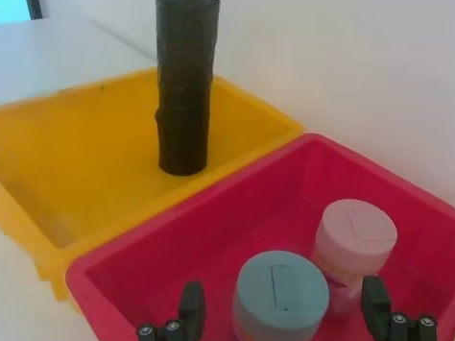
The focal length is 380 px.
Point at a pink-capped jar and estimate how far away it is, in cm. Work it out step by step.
Pixel: (355, 240)
Edges: (315, 240), (377, 273)
Size in pixels = √((377 − 315)² + (273 − 240)²) = 70 px
Actual size ≈ 4.5 cm
Distance = focal length × actual size ÷ size in pixels = 380 × 4.5 ÷ 70 = 24.4 cm
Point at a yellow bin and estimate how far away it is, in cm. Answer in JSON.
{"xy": [60, 166], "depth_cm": 35.5}
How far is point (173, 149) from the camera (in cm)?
35.3
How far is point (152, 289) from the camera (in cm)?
26.5
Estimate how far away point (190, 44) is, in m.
0.287
